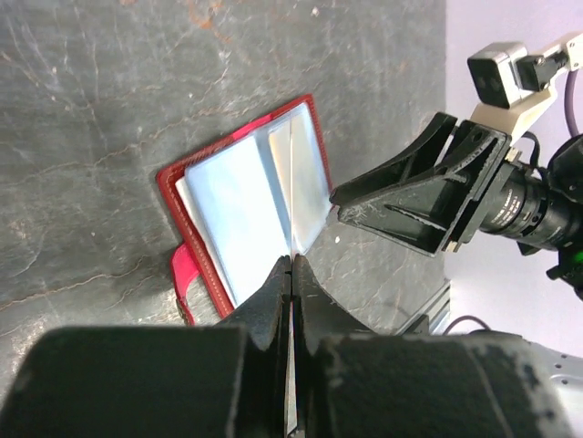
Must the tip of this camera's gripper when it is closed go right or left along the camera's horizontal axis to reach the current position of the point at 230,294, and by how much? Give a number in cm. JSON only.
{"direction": "left", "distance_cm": 3.8}

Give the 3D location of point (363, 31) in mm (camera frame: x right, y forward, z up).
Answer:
(72, 384, 204)

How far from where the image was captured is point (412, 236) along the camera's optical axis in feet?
0.916

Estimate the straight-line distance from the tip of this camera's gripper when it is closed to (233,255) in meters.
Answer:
0.078

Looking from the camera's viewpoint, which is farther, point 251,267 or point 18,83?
point 251,267

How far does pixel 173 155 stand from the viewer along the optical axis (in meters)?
0.192

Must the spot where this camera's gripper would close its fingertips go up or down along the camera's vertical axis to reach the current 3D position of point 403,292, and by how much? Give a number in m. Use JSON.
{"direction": "down", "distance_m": 0.087}

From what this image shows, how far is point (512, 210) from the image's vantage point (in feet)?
0.905

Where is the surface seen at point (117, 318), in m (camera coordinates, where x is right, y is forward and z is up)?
(-0.086, 0.169, -0.047)

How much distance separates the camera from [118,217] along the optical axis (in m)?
0.168

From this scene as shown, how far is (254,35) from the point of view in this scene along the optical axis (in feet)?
0.794

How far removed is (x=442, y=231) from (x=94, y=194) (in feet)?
0.748

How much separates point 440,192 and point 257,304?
0.210 m

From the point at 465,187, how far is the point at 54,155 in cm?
24.5

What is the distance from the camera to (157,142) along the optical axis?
0.601 feet

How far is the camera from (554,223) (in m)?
0.286

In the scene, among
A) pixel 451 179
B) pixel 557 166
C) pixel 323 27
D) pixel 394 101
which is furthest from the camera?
pixel 394 101

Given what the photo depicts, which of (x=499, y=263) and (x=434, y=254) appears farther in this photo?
(x=499, y=263)

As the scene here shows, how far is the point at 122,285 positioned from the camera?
0.171 metres

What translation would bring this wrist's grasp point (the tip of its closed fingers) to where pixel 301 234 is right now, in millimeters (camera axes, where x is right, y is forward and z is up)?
(5, 128, 9)

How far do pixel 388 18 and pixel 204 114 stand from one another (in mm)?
347

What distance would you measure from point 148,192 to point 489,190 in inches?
8.91

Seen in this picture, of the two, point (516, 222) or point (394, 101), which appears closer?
point (516, 222)

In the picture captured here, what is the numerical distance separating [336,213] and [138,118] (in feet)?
0.692

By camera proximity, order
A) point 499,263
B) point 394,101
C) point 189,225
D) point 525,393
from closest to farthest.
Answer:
1. point 525,393
2. point 189,225
3. point 394,101
4. point 499,263

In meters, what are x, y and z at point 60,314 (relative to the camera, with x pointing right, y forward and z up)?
(-0.099, 0.148, -0.040)

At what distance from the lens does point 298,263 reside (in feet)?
0.432
